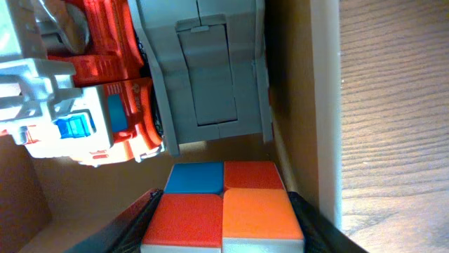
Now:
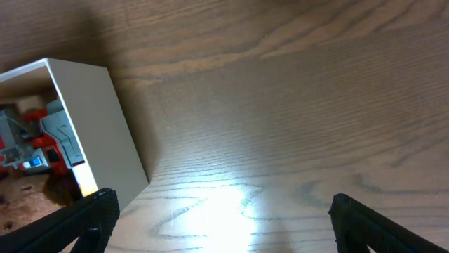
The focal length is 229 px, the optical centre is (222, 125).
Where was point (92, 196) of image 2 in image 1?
on the gripper
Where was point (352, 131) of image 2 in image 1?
out of view
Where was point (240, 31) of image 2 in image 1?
out of view
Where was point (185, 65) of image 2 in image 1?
out of view
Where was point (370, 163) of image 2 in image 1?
out of view
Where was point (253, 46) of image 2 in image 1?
out of view
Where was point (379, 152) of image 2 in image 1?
out of view
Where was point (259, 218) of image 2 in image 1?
out of view
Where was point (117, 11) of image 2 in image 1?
out of view
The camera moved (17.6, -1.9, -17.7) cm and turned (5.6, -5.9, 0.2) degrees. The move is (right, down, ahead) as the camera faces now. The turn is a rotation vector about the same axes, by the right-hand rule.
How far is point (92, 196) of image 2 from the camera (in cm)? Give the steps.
In image 1: it moves with the camera, so can't triangulate
Depth: about 8.6 cm
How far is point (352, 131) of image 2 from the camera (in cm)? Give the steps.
In image 1: out of view, so can't triangulate
Depth: about 30.3 cm
